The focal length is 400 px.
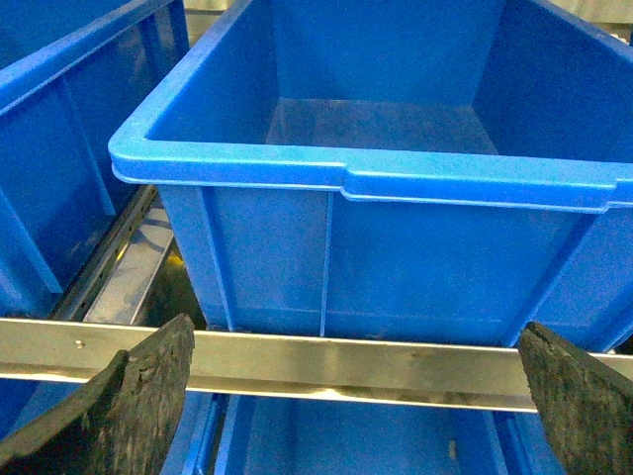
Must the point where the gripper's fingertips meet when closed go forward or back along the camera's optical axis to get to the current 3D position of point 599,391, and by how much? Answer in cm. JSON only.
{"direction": "back", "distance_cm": 2.5}

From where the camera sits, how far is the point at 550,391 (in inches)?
3.52

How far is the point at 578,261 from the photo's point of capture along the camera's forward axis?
0.22 m

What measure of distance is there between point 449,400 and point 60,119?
360mm

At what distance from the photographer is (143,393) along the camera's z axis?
7.8cm

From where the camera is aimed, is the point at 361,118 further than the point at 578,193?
Yes

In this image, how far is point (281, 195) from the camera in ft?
0.64

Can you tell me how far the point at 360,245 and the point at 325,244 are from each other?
0.02 meters

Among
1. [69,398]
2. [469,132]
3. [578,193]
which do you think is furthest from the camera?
[469,132]

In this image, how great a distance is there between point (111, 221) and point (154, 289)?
0.356 ft

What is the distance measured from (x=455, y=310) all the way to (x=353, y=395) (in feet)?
0.33

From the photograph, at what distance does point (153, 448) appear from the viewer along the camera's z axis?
0.276ft

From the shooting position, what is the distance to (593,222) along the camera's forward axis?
0.19 meters

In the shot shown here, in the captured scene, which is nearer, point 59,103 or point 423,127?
point 59,103

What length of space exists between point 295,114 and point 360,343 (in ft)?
1.35

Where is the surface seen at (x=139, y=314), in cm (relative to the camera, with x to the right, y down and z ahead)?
(-13.7, 5.5, 30.6)

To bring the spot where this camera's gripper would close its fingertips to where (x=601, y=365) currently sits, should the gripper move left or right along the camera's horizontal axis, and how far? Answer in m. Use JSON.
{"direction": "right", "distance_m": 0.052}

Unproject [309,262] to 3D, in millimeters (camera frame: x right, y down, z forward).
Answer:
(-4, 11, 231)

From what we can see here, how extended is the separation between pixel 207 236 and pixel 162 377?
13.9cm

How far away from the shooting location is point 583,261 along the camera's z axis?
218 mm

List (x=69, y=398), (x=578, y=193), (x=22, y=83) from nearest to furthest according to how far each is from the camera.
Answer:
(x=69, y=398)
(x=578, y=193)
(x=22, y=83)

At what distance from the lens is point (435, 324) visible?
27.0 cm

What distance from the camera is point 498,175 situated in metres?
0.17

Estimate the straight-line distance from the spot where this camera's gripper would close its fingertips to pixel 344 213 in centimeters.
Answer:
10.4

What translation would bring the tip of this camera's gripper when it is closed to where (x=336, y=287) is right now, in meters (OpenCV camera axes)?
(0.005, 0.006, 0.145)

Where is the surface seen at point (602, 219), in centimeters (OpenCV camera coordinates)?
(14.2, -1.2, 19.4)
